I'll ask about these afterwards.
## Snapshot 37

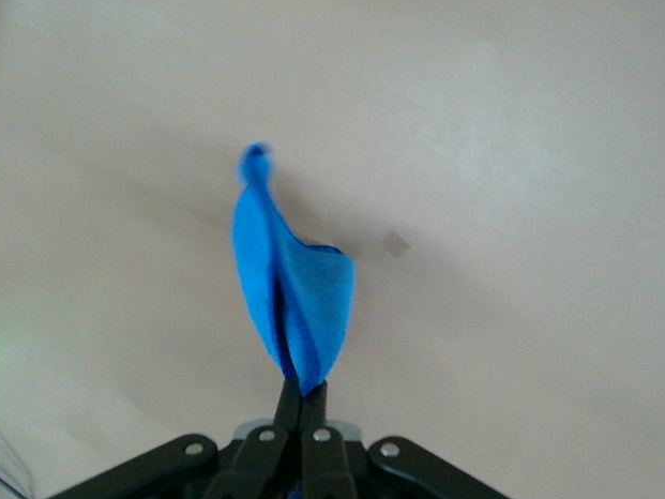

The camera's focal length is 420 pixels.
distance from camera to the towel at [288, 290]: 0.165 m.
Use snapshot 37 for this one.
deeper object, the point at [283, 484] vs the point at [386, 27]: The point at [386, 27].
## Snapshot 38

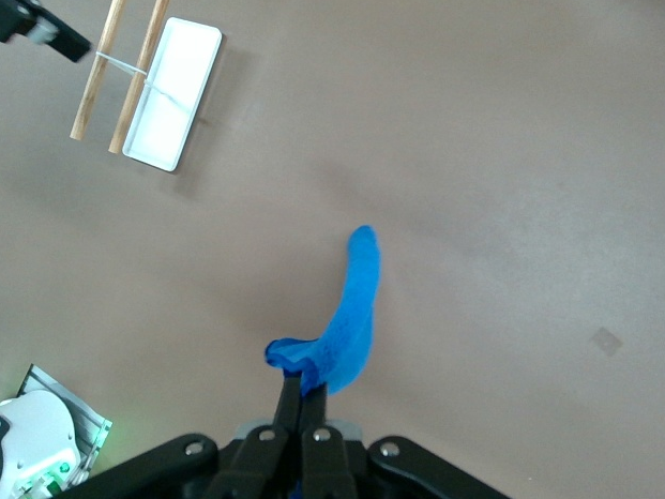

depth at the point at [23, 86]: 0.784 m.
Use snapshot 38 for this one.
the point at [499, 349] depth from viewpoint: 0.529 m.
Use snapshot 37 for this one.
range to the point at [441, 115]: 0.489 m.
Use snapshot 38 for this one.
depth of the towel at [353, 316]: 0.201 m.
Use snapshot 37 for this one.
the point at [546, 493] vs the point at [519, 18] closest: The point at [519, 18].
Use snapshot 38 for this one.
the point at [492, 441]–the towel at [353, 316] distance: 0.434 m.
